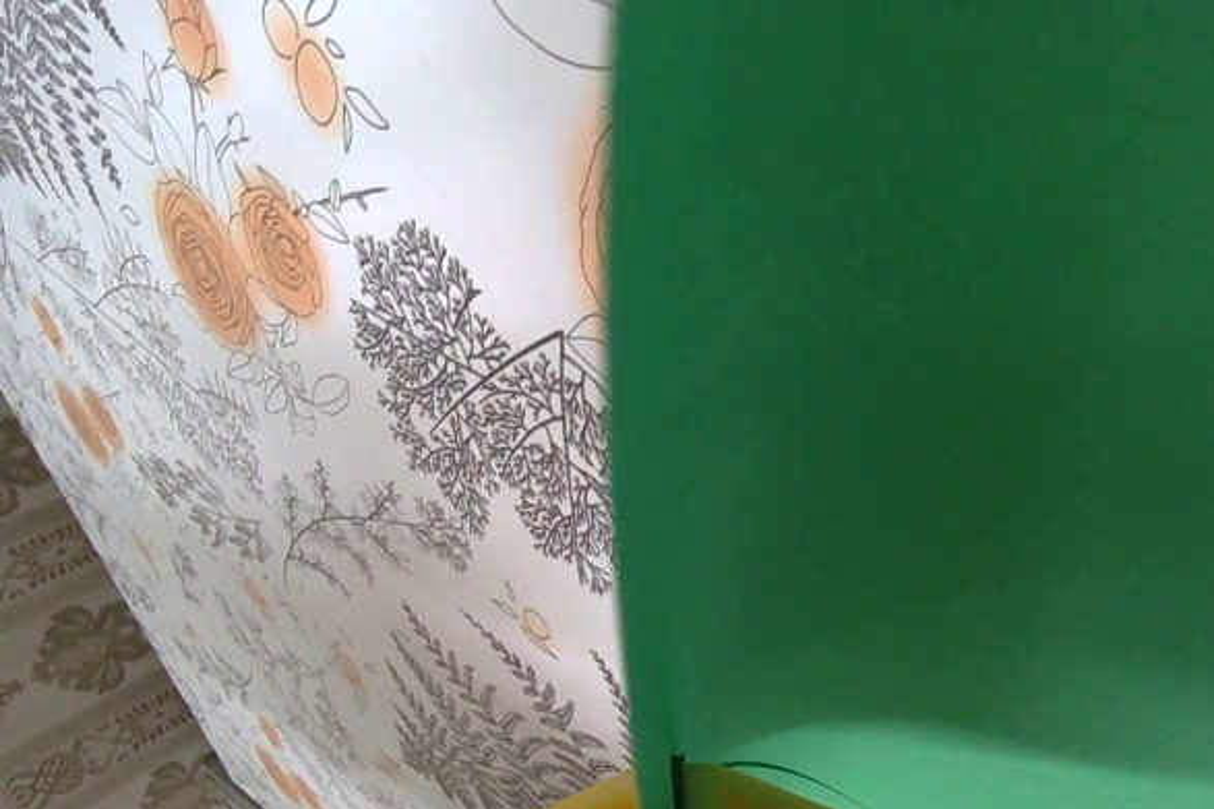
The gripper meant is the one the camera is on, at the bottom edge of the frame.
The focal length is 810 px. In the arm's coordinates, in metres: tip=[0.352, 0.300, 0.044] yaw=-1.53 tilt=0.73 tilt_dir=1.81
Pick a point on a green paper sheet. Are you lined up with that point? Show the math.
Green paper sheet: at (966, 270)
Where the gripper would land if lowered straight down: (746, 734)
Gap right in the picture ≈ 0.012 m
Gap up in the picture ≈ 0.059 m
Picture right, in the arm's axes = (cos(yaw), sin(yaw)) = (cos(-1.53), sin(-1.53)) = (0.041, -0.999)
Picture up, in the arm's axes = (-sin(yaw), cos(yaw)) = (0.999, 0.041)
Move = gap right · picture right + gap up · picture up = 0.012 · (0.041, -0.999) + 0.059 · (0.999, 0.041) = (0.059, -0.010) m
Target = tip + move = (0.352, 0.300) + (0.059, -0.010) = (0.411, 0.290) m
Distance to move = √(0.059² + (-0.010)²) = 0.060 m
Lined up (within 0.02 m)? 0.060 ≥ 0.02, so no
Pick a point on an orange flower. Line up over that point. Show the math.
Orange flower: at (209, 270)
Where the gripper would land if lowered straight down: (746, 734)
Gap right in the picture ≈ -0.164 m
Gap up in the picture ≈ 0.026 m
Picture right, in the arm's axes = (cos(yaw), sin(yaw)) = (cos(-1.53), sin(-1.53)) = (0.041, -0.999)
Picture up, in the arm's axes = (-sin(yaw), cos(yaw)) = (0.999, 0.041)
Move = gap right · picture right + gap up · picture up = -0.164 · (0.041, -0.999) + 0.026 · (0.999, 0.041) = (0.019, 0.165) m
Target = tip + move = (0.352, 0.300) + (0.019, 0.165) = (0.371, 0.465) m
Distance to move = √(0.019² + 0.165²) = 0.166 m
Lined up before the move (within 0.02 m)? 0.166 ≥ 0.02, so no
